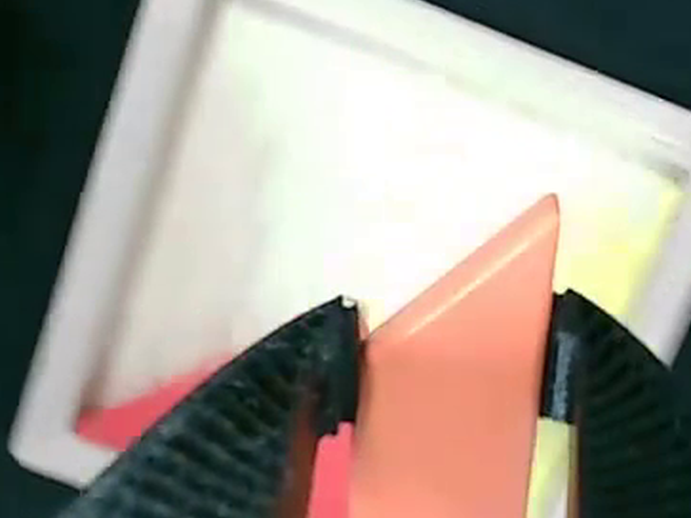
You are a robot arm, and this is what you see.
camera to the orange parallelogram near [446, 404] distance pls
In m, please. It's roughly 0.138 meters from the lens.
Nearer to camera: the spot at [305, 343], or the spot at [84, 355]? The spot at [305, 343] is nearer the lens.
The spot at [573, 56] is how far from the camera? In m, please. Roughly 0.171 meters.
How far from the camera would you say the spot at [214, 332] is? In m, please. Around 0.191 meters.
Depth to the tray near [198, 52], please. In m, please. The camera is 0.178 meters from the tray near [198, 52].
